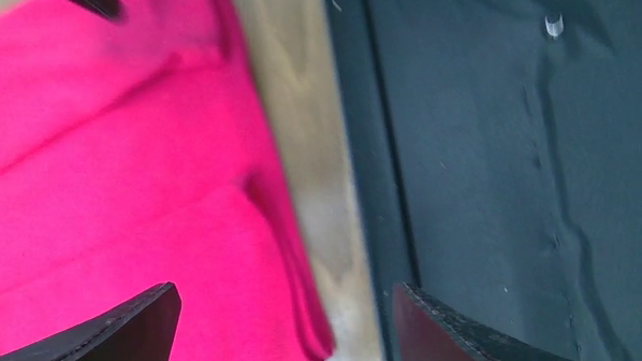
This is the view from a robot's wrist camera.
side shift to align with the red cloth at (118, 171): Left 100 mm.
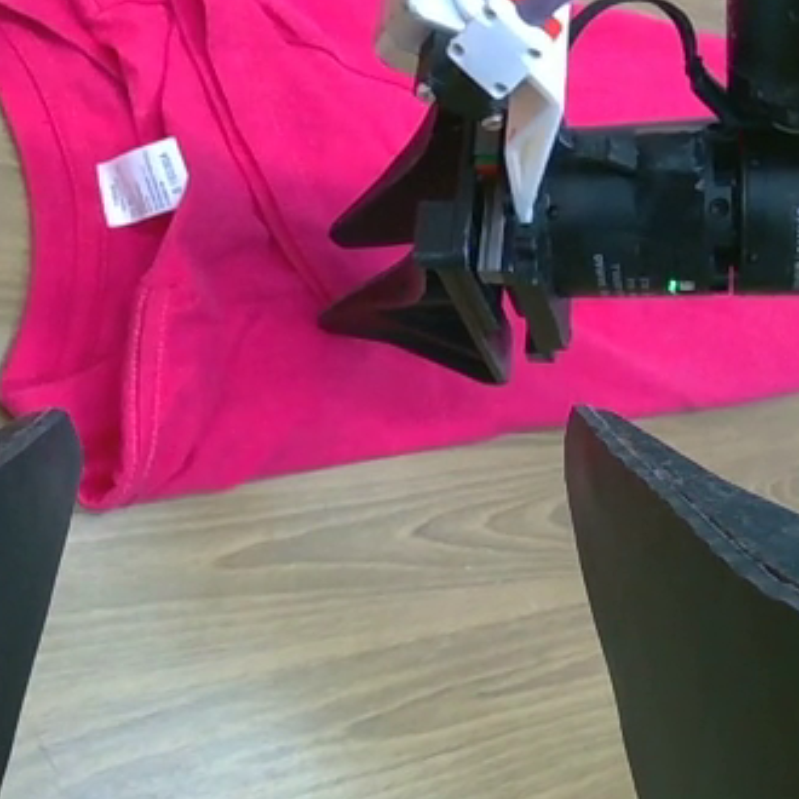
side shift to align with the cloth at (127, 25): Left 83 mm.
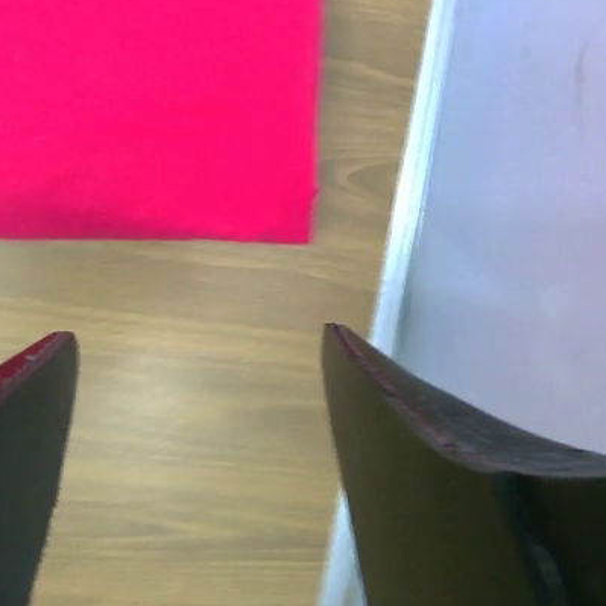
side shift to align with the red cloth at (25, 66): Left 82 mm.
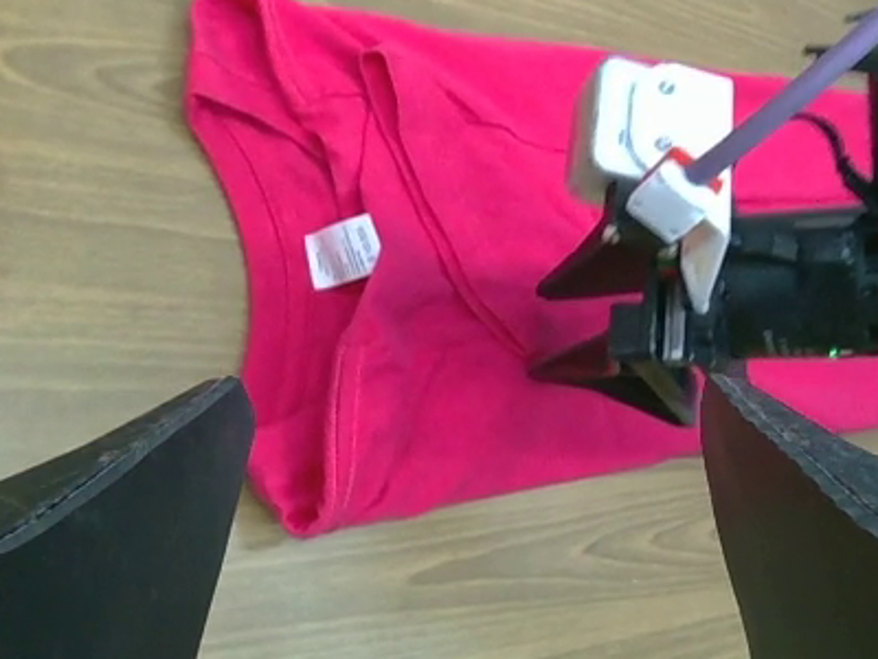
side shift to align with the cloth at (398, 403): Left 39 mm.
